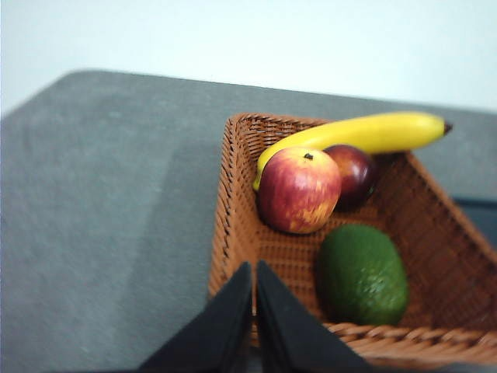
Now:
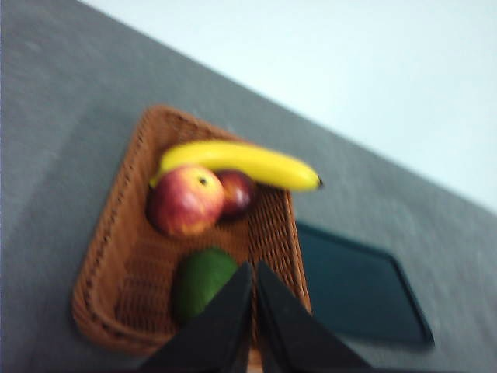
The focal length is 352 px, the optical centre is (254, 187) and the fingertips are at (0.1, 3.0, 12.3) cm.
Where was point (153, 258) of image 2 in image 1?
[283, 260]
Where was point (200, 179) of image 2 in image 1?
[307, 156]
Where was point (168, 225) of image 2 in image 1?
[287, 216]
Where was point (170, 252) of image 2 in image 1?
[299, 250]
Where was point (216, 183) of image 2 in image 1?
[325, 157]
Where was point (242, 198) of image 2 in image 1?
[360, 171]
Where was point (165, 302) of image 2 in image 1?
[314, 304]
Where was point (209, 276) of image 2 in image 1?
[358, 249]
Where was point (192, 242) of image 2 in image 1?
[319, 234]
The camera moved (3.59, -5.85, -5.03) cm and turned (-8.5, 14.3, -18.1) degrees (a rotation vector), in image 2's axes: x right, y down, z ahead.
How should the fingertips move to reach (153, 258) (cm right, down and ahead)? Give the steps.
Match in image 1: (283, 260)
Lens distortion: small
With the camera's turn undone = (283, 260) rotated by (8.5, -14.3, 18.1) degrees = (180, 200)
Disparity in y = 200 − 258 = -58 px
Pixels from centre = 200 − 187 = 13 px
Depth = (focal length × move down − pixels from centre × move ahead) ÷ disparity = (352 × (-5.85) − 13 × (-5.03)) ÷ (-58) = (-2059.2 − (-65.39)) ÷ (-58) = -1993.81 ÷ (-58) = 34.4 cm
Right of the camera = (x − centre x) × depth ÷ focal length = (153 − 254) × 34.4 ÷ 352 = -9.9 cm
Down from the camera = (y − centre y) × depth ÷ focal length = (258 − 187) × 34.4 ÷ 352 = 6.9 cm
From the fingertips = (right, down, depth) − fingertips = (-9.9, 6.9, 34.4) − (0.1, 3.0, 12.3) = (-10.0, 3.9, 22.1) cm
Would closing now pinch that exact spot? no
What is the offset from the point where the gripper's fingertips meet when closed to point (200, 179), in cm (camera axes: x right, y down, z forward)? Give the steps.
Match in image 1: (307, 156)
Lens distortion: small
With the camera's turn undone = (307, 156) rotated by (8.5, -14.3, 18.1) degrees = (236, 108)
Disparity in y = 108 − 179 = -71 px
Pixels from centre = 108 − 187 = -79 px
Depth = (focal length × move down − pixels from centre × move ahead) ÷ disparity = (352 × (-5.85) − (-79) × (-5.03)) ÷ (-71) = (-2059.2 − 397.37) ÷ (-71) = -2456.57 ÷ (-71) = 34.6 cm
Right of the camera = (x − centre x) × depth ÷ focal length = (200 − 254) × 34.6 ÷ 352 = -5.3 cm
Down from the camera = (y − centre y) × depth ÷ focal length = (179 − 187) × 34.6 ÷ 352 = -0.8 cm
From the fingertips = (right, down, depth) − fingertips = (-5.3, -0.8, 34.6) − (0.1, 3.0, 12.3) = (-5.4, -3.8, 22.3) cm
Would closing now pinch that exact spot? no
